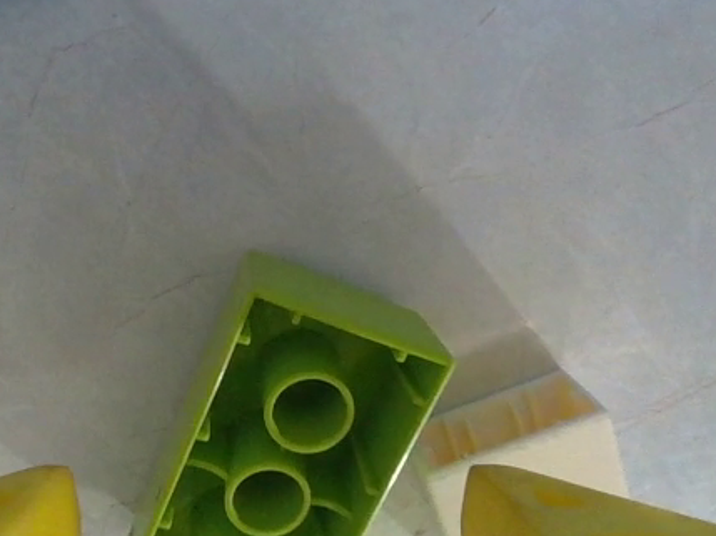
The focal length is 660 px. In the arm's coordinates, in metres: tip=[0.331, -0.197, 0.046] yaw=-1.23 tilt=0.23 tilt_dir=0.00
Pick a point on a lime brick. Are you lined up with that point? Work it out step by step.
Lime brick: at (282, 478)
Going straight down, the gripper lands at: (266, 481)
Gap right in the picture ≈ 0.003 m
Gap up in the picture ≈ -0.002 m
Picture right, in the arm's axes = (cos(yaw), sin(yaw)) = (cos(-1.23), sin(-1.23)) = (0.334, -0.942)
Picture up, in the arm's axes = (-sin(yaw), cos(yaw)) = (0.942, 0.334)
Move = gap right · picture right + gap up · picture up = 0.003 · (0.334, -0.942) + (-0.002) · (0.942, 0.334) = (-0.001, -0.003) m
Target = tip + move = (0.331, -0.197) + (-0.001, -0.003) = (0.330, -0.200) m
Distance to move = √((-0.001)² + (-0.003)²) = 0.003 m
Lined up (within 0.02 m)? 0.003 < 0.02, so yes
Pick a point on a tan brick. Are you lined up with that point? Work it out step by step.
Tan brick: at (524, 429)
Going straight down, the gripper lands at: (266, 481)
Gap right in the picture ≈ 0.043 m
Gap up in the picture ≈ 0.003 m
Picture right, in the arm's axes = (cos(yaw), sin(yaw)) = (cos(-1.23), sin(-1.23)) = (0.334, -0.942)
Picture up, in the arm's axes = (-sin(yaw), cos(yaw)) = (0.942, 0.334)
Move = gap right · picture right + gap up · picture up = 0.043 · (0.334, -0.942) + 0.003 · (0.942, 0.334) = (0.017, -0.040) m
Target = tip + move = (0.331, -0.197) + (0.017, -0.040) = (0.348, -0.237) m
Distance to move = √(0.017² + (-0.040)²) = 0.043 m
Lined up (within 0.02 m)? 0.043 ≥ 0.02, so no
